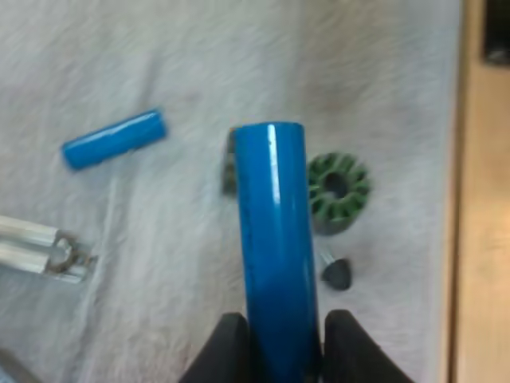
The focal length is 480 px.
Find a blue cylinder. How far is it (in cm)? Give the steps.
Position in the image: (269, 148)
Opposite edges: (243, 255), (311, 250)
Size in pixels = sqrt((311 - 243)^2 + (255 - 250)^2) = 68 px
Real size: about 1.5 cm
Depth = focal length * real size / size in pixels = 480 * 1.5 / 68 = 10.6 cm
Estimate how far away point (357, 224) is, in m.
0.305
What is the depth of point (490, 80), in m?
0.332
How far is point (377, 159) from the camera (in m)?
0.317
